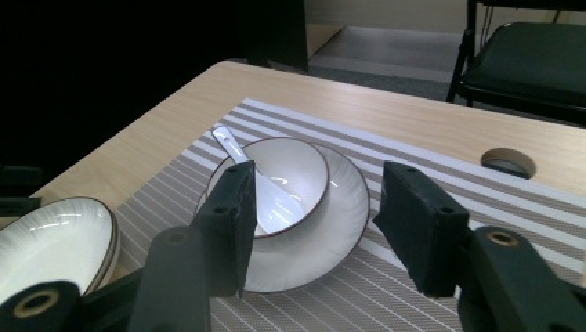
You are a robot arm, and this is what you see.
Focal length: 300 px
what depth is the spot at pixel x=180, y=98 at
22.2 in
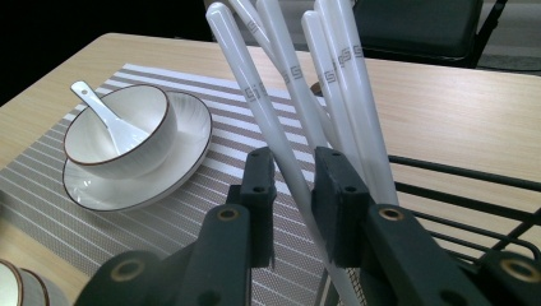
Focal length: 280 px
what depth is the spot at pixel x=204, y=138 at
13.1 in
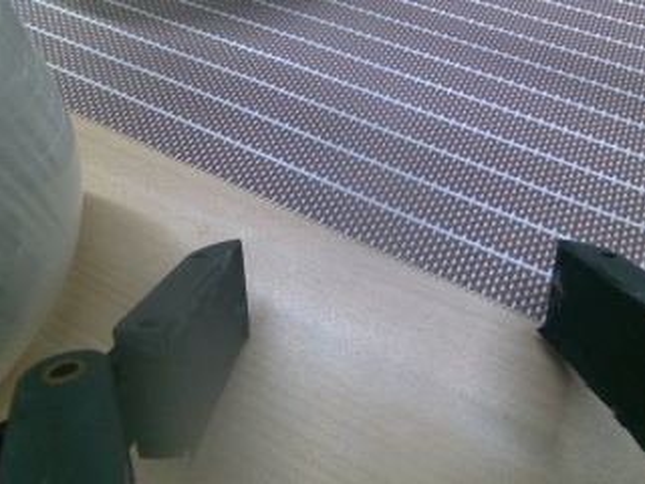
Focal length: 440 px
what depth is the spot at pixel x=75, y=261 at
4.8 in
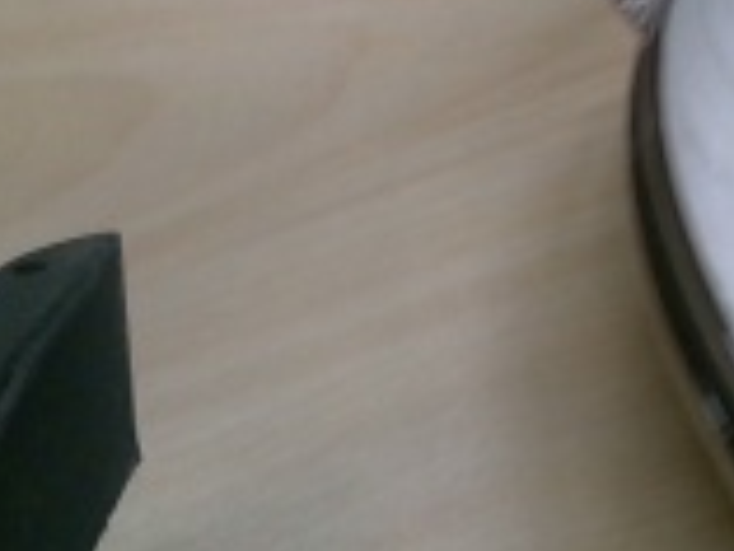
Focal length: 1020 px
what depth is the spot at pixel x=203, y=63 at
7.1 in
